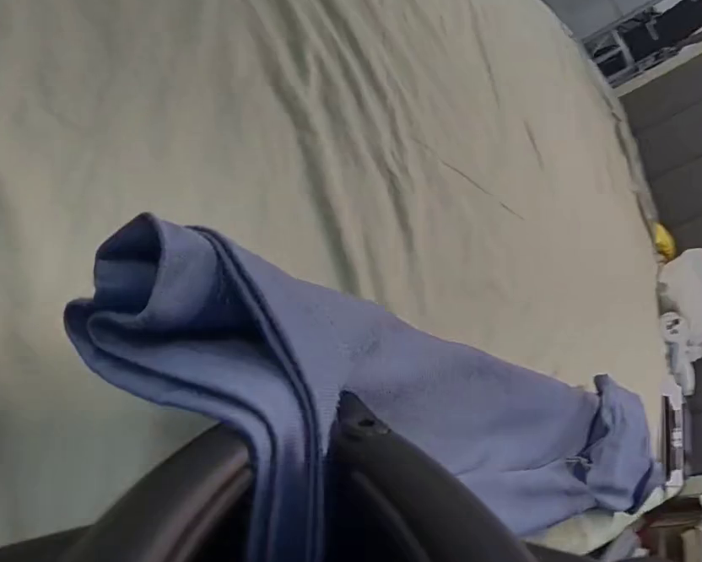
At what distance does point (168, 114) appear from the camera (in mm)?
236

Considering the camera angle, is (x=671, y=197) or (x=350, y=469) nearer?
(x=350, y=469)

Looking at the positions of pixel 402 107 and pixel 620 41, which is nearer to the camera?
pixel 402 107

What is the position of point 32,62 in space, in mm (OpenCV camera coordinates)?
(-159, -103, 185)

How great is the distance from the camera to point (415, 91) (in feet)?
1.383

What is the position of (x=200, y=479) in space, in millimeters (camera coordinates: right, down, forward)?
(-25, 35, 77)

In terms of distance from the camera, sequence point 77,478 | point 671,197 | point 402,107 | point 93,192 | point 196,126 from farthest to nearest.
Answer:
point 671,197
point 402,107
point 196,126
point 93,192
point 77,478

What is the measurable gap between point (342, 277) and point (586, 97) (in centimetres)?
93.7

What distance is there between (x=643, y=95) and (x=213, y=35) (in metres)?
1.405

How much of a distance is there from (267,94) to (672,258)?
45.71 inches

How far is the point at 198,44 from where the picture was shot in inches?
10.26

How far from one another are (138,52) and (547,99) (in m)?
0.692

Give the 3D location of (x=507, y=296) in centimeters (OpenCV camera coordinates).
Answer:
(14.7, 1.8, 43.9)

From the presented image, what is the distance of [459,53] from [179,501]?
570 millimetres

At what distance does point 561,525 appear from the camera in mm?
400

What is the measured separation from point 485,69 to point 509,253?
266mm

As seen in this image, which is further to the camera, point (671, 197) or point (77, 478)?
point (671, 197)

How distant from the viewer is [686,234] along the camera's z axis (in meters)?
1.041

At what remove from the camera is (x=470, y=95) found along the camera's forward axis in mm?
505

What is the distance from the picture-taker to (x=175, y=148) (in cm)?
23.7

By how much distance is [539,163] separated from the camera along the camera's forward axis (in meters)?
0.599

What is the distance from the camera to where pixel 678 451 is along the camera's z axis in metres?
0.801

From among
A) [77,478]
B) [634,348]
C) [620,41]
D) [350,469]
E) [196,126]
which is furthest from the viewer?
[620,41]
